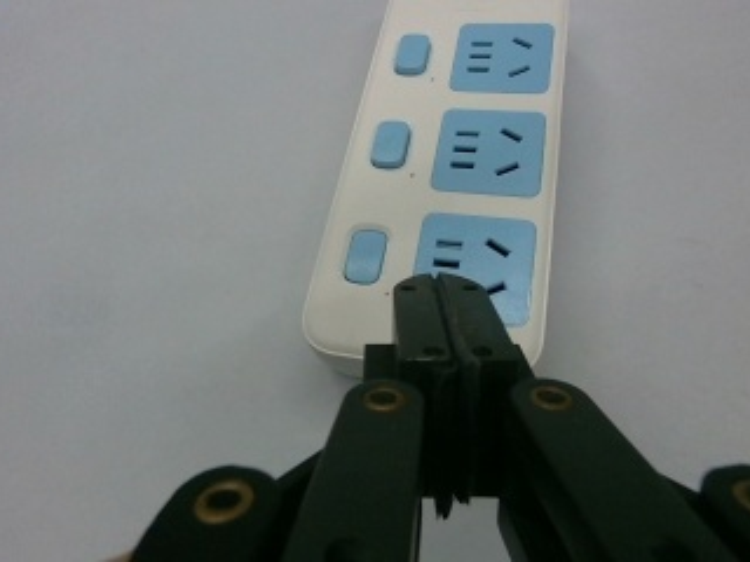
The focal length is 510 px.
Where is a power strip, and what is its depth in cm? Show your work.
Position in the image: (448, 165)
Edge pixels: (340, 178), (555, 195)
Apparent size = sqrt((555 - 340)^2 + (195 - 178)^2) = 216 px
Real size ≈ 7.0 cm
Distance from the camera = focal length * real size / apparent size = 510 * 7.0 / 216 = 16.5 cm
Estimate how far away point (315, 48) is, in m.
0.244
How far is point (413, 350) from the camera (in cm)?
8.3
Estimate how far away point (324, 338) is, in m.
0.150
